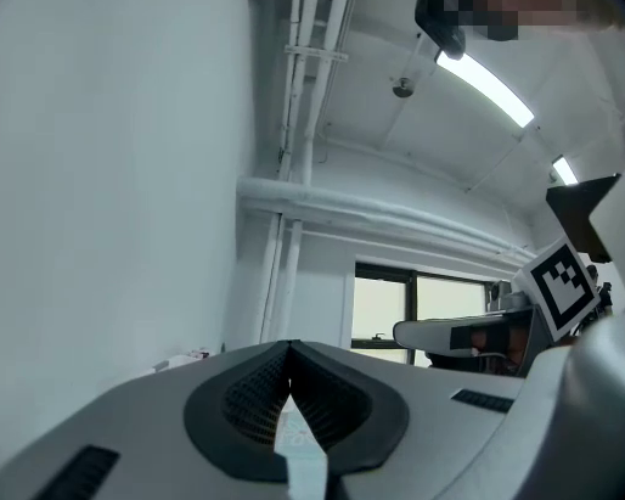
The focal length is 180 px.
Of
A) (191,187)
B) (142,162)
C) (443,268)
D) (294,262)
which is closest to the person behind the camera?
(142,162)

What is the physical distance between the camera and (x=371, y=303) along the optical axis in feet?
6.83

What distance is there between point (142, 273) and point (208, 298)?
2.100 ft

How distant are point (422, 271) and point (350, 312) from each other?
1.26 m

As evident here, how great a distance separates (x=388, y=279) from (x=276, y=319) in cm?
145.7

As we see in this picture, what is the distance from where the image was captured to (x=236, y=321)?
4.824ft

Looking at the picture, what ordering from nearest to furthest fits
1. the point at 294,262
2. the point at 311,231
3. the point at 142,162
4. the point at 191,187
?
the point at 142,162 → the point at 191,187 → the point at 294,262 → the point at 311,231

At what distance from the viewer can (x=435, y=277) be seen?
2.33m

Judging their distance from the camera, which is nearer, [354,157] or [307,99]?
[307,99]

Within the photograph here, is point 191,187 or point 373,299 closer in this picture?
point 191,187

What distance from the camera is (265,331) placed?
4.248 ft

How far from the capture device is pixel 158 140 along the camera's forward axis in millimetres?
371

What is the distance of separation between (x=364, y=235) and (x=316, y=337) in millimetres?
1133

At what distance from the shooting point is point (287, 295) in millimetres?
1393

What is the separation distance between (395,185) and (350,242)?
0.97 m

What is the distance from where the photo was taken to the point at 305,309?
1.60 meters

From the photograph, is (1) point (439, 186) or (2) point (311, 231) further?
(1) point (439, 186)

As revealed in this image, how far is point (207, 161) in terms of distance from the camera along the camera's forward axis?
28.04 inches

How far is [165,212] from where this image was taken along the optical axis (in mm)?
490

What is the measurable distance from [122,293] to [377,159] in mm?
2624

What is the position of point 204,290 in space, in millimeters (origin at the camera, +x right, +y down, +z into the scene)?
(-607, 231, 922)

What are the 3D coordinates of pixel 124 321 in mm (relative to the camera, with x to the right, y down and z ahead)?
(-504, 199, 329)

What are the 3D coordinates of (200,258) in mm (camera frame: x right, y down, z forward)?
(-562, 43, 817)
